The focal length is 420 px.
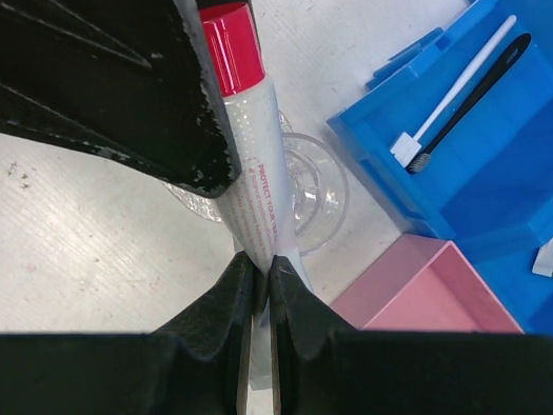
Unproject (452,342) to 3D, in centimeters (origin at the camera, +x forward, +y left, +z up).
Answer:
(3.3, -1.4, -1.1)

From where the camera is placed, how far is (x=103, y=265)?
0.343 meters

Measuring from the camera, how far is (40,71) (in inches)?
2.95

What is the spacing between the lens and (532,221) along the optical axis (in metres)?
0.291

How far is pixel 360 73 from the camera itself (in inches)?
14.94

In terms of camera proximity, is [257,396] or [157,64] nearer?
[157,64]

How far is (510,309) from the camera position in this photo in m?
0.355

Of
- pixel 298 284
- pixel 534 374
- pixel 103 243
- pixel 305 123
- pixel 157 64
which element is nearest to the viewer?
pixel 534 374

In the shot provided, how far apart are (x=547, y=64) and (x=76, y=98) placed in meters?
0.470

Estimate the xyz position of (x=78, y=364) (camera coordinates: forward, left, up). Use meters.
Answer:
(0.031, 0.015, -0.012)

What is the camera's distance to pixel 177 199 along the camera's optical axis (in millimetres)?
352

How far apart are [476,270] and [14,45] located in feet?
1.167

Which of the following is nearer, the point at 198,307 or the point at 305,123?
the point at 198,307

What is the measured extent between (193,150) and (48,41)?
3.3 cm

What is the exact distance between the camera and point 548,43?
1.309 feet

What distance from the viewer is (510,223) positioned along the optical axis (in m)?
0.303

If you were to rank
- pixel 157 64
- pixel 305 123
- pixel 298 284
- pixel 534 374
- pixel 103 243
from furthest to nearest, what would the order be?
pixel 305 123 → pixel 103 243 → pixel 298 284 → pixel 157 64 → pixel 534 374

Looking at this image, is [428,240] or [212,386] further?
[428,240]

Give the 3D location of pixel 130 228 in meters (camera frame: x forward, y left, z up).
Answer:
(0.346, 0.123, -0.017)

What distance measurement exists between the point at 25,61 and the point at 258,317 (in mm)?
99

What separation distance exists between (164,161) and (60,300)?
0.991 ft

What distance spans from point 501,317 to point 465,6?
288 mm

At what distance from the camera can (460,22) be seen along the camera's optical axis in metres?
0.275
